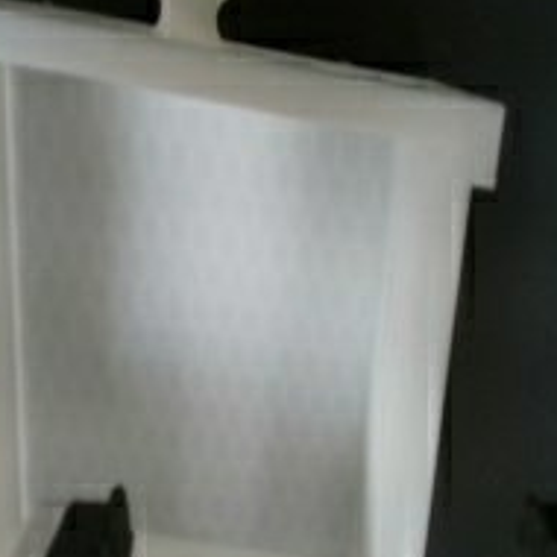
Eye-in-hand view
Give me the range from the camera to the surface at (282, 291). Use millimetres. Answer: 126
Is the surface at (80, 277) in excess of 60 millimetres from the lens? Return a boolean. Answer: True
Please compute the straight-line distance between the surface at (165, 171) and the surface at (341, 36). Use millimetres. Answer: 49
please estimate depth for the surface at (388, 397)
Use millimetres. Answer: 128
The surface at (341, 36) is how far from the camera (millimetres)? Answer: 116
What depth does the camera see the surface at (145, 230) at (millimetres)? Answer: 125
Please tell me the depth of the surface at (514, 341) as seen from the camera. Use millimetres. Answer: 127
